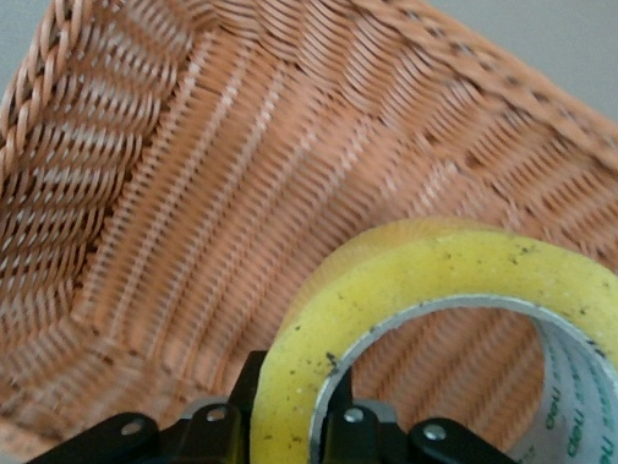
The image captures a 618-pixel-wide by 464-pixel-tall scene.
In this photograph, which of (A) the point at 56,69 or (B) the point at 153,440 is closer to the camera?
(B) the point at 153,440

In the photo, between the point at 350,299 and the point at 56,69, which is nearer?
the point at 350,299

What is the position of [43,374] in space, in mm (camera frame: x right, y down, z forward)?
(-127, 68, 232)

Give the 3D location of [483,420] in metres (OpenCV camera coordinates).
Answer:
(0.095, 0.102, 0.255)

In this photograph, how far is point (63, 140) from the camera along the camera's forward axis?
0.21 metres

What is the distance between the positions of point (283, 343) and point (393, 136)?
149 mm

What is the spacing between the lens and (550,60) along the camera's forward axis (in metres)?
0.23

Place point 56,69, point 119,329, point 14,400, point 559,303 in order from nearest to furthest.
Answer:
point 559,303, point 56,69, point 14,400, point 119,329

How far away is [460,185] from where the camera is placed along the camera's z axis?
237 millimetres

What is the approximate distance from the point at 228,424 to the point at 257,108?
16.1 cm

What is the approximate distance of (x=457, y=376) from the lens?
253 millimetres

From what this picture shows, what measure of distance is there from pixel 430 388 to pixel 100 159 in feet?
0.67

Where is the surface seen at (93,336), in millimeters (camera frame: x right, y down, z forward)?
(-114, 55, 257)

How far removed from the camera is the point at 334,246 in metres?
0.24

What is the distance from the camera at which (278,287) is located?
0.819 feet

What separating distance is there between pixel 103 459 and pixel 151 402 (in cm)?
15.1

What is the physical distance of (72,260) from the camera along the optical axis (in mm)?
247

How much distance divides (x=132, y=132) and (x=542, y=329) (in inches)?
7.79

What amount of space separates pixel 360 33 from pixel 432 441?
154mm

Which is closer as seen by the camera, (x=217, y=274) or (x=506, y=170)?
(x=506, y=170)

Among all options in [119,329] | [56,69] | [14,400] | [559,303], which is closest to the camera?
[559,303]

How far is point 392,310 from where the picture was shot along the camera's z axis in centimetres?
11.1

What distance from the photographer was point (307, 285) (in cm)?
13.9
